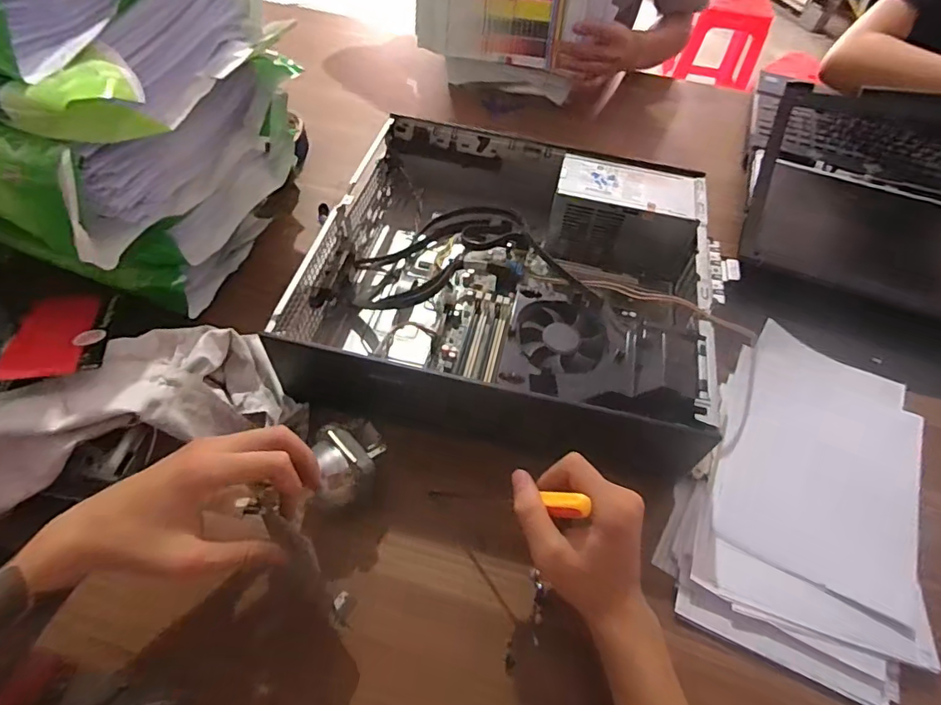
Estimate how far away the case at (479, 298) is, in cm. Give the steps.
Edge pixels: (315, 240), (753, 335)
Actual span ≈ 46.4 cm
Apparent span = sqrt((753 - 315)^2 + (335 - 240)^2) = 448 px
Focal length ≈ 520 px
Distance = focal length * actual span / apparent span = 520 * 46.4 / 448 = 53.9 cm
